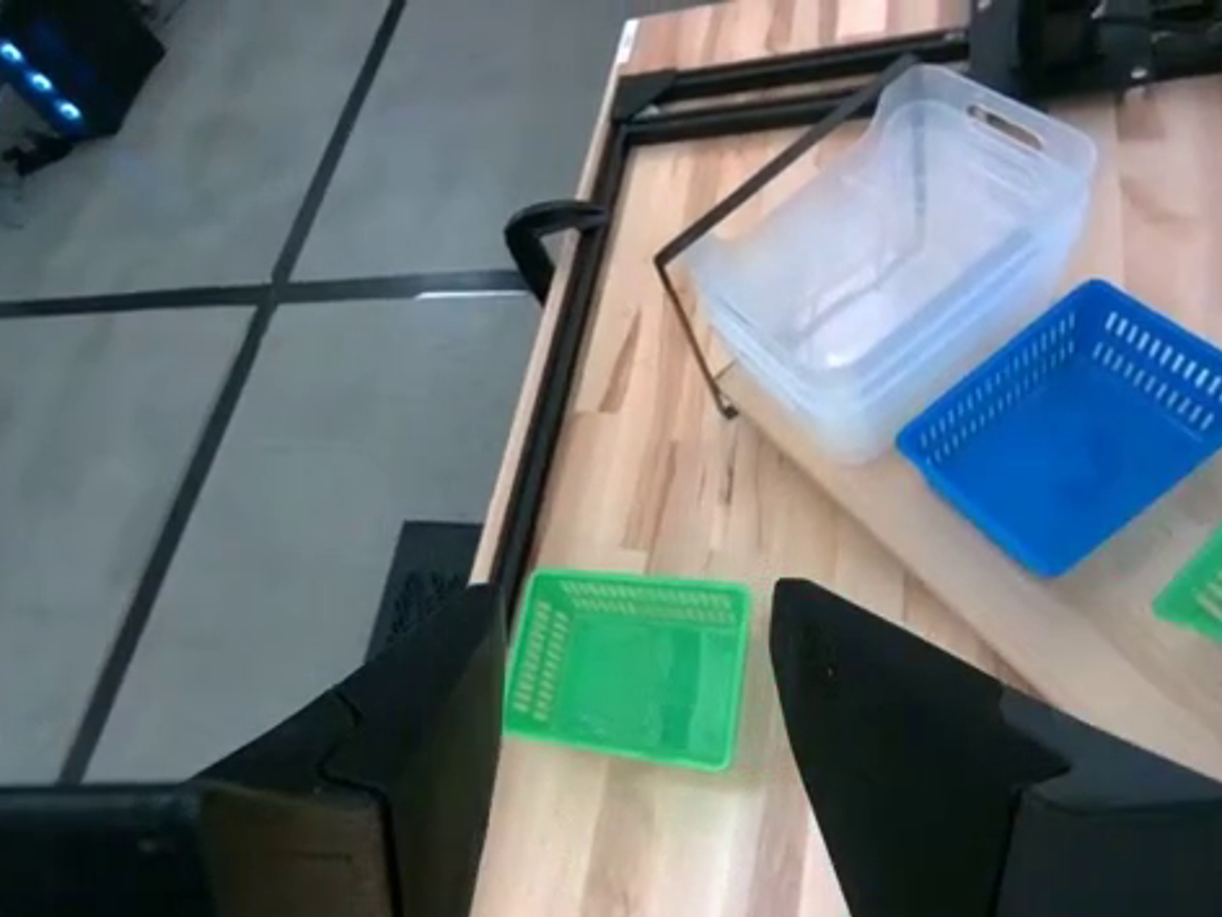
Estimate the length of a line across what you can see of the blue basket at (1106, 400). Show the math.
Real size: about 11.6 cm
Edges: (1021, 335), (1153, 498)
Size in pixels = sqrt((1153 - 1021)^2 + (498 - 335)^2) = 210 px
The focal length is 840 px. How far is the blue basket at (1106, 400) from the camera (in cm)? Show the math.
Distance = focal length * real size / size in pixels = 840 * 11.6 / 210 = 46.4 cm
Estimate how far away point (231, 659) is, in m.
1.81
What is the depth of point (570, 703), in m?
0.58
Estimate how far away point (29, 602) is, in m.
2.13
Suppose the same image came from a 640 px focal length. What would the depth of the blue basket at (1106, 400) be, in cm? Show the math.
Distance = focal length * real size / size in pixels = 640 * 11.6 / 210 = 35.4 cm
